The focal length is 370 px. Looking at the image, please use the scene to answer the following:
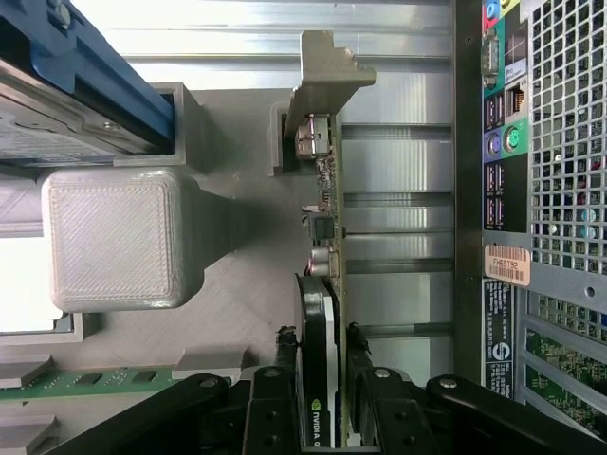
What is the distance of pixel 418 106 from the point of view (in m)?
0.219

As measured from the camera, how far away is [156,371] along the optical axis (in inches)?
8.16

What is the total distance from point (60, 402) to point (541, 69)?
298 millimetres

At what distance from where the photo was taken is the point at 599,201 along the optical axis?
0.131m

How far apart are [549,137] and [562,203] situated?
2.9 cm

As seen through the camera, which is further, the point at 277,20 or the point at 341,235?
the point at 277,20

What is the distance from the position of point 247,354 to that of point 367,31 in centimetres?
20.1

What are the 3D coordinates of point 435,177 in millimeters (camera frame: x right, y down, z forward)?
(79, -32, 221)

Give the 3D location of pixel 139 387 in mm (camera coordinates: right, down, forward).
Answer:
(-84, 81, 192)

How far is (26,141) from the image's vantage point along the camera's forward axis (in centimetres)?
13.9

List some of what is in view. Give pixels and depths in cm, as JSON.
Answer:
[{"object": "gpu", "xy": [321, 283], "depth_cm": 14.6}]

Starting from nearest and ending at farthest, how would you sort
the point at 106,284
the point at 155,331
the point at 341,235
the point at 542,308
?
1. the point at 106,284
2. the point at 341,235
3. the point at 542,308
4. the point at 155,331

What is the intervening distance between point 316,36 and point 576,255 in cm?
12.8

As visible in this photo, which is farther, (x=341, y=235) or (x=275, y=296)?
(x=275, y=296)

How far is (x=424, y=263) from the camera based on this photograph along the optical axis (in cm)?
22.4

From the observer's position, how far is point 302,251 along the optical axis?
8.52 inches

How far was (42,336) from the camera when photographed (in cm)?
19.8

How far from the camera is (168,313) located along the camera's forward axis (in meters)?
0.213
